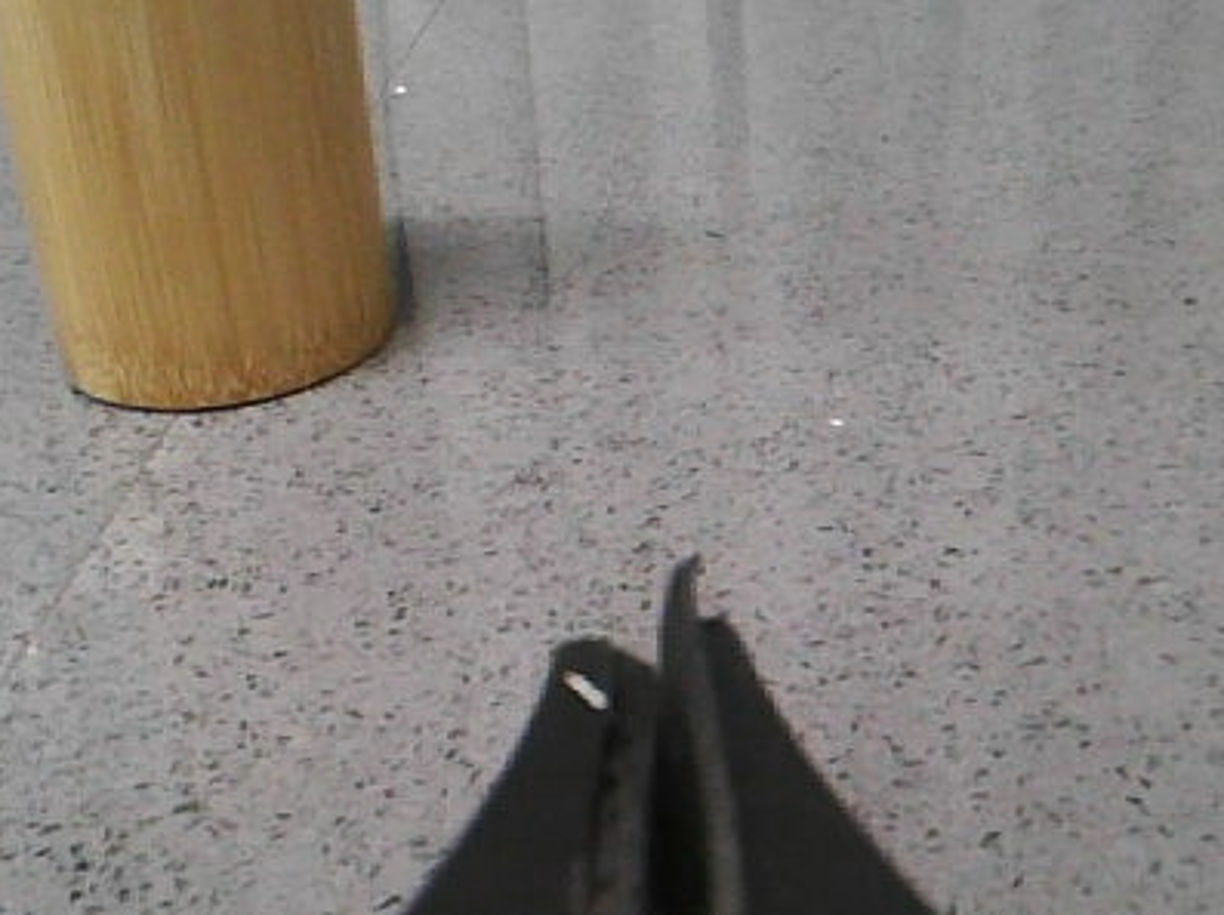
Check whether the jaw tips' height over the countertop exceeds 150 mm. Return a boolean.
false
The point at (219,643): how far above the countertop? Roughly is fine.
0 mm
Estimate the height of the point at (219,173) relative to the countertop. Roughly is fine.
56 mm
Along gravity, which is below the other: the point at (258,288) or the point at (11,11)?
the point at (258,288)
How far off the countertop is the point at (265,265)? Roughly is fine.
33 mm
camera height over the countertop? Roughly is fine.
160 mm
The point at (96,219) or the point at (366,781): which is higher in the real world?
the point at (96,219)
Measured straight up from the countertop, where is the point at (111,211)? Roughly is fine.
50 mm
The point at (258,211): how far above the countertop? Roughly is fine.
46 mm
